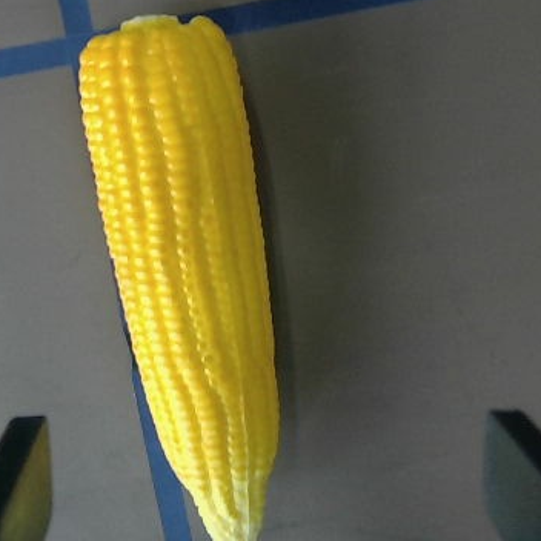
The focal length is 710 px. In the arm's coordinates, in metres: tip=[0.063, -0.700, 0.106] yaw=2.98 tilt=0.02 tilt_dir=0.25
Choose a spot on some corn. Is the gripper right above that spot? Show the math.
Corn: at (165, 122)
Where the gripper would land: (248, 328)
Error right in the image ≈ -0.026 m
Error up in the image ≈ 0.067 m
Image right, in the arm's axes = (cos(yaw), sin(yaw)) = (cos(2.98), sin(2.98)) = (-0.987, 0.161)
Image up, in the arm's axes = (-sin(yaw), cos(yaw)) = (-0.161, -0.987)
Move = error right * image right + error up * image up = -0.026 * (-0.987, 0.161) + 0.067 * (-0.161, -0.987) = (0.015, -0.070) m
Goal = tip + move = (0.063, -0.700) + (0.015, -0.070) = (0.078, -0.770) m
Distance to move = sqrt(0.015^2 + (-0.070)^2) = 0.072 m
Lined up (within 0.02 m)? 0.072 >= 0.02, so no
